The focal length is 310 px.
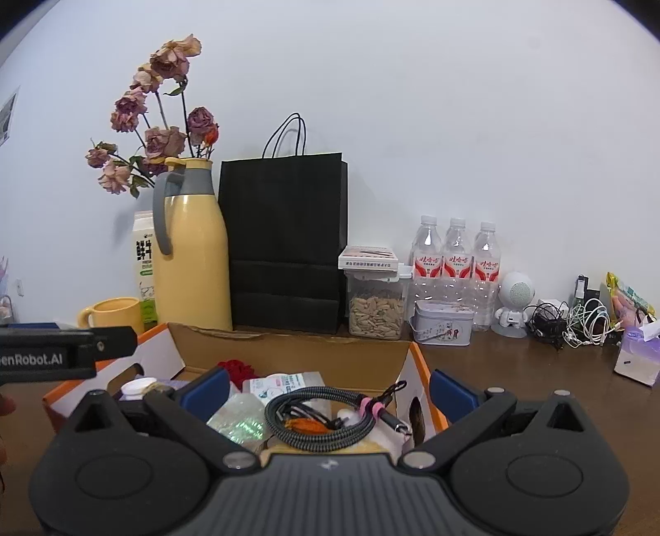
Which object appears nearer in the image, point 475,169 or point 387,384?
point 387,384

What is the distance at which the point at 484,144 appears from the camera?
21.10 inches

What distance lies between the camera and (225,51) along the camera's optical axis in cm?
56.1

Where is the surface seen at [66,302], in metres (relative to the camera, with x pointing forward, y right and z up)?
(0.855, -1.017, -0.019)

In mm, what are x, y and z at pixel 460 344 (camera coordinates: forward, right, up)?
(514, 234, -84)

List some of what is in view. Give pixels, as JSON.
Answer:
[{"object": "coiled cable", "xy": [322, 417]}]

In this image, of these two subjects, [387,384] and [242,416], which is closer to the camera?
[242,416]

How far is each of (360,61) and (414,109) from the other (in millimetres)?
168

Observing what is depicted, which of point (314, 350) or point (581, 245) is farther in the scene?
point (581, 245)

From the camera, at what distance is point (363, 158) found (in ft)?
1.939

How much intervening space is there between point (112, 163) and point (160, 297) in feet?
0.998

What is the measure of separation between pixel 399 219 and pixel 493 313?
28.9 centimetres

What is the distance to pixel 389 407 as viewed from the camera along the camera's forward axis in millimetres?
333

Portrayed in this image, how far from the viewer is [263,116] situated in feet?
1.961

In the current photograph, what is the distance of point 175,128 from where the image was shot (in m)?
0.448

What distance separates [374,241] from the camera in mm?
632

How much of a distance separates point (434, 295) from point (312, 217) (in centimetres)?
27.8

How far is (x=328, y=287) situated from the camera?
21.54 inches
